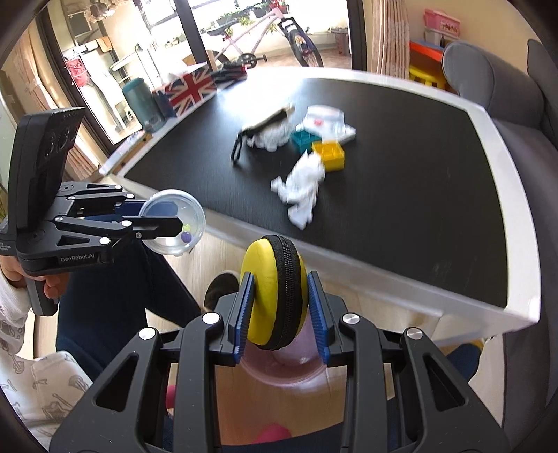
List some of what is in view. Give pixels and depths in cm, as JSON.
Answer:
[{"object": "round yellow zip case", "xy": [274, 296], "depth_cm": 10.6}, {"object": "teal bottle", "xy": [141, 103], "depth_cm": 37.9}, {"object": "Union Jack box", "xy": [190, 91], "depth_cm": 45.5}, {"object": "bicycle", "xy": [249, 60], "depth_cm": 126.8}]

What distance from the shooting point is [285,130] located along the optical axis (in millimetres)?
272

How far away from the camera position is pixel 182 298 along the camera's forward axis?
15.90 inches

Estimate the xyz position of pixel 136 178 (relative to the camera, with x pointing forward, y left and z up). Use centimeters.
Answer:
(33.8, 27.0, 9.1)

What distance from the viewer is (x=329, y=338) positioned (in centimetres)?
7.2

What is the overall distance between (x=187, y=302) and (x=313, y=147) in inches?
15.60

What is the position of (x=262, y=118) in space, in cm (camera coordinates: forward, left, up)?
(26.4, 2.2, 14.5)

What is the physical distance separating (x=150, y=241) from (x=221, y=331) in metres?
0.13

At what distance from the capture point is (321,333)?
0.07 meters

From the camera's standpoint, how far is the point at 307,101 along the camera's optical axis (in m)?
0.36

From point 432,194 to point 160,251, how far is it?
28.9 centimetres

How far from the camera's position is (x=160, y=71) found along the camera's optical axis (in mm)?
2074

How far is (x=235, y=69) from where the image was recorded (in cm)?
53.8

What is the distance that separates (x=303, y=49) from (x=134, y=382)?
1.90m

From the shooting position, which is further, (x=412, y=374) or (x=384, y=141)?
(x=384, y=141)

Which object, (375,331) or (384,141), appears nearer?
(375,331)

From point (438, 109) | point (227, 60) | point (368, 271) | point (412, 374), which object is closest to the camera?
point (412, 374)

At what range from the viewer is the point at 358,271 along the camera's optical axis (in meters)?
0.19
